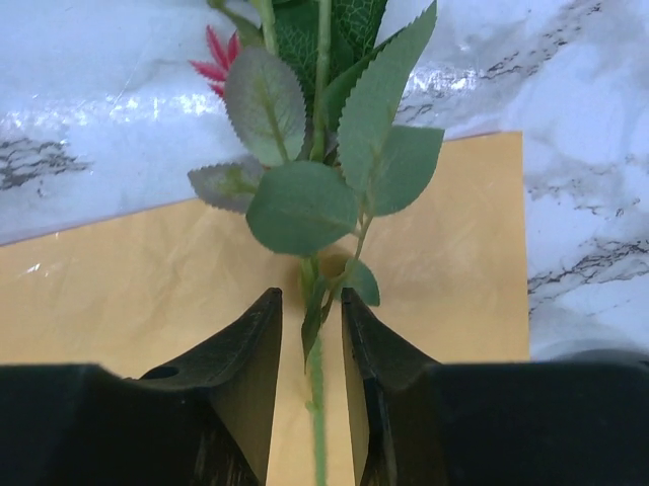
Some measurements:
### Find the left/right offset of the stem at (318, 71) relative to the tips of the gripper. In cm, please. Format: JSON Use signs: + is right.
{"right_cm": 0.4}

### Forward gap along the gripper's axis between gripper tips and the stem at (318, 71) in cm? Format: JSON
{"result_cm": 4.2}

